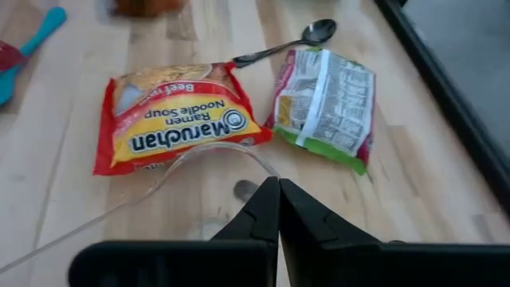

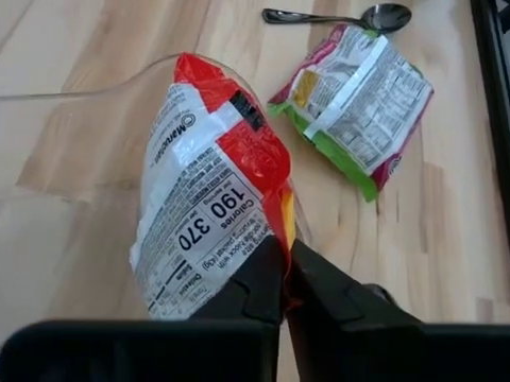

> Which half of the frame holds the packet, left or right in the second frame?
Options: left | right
right
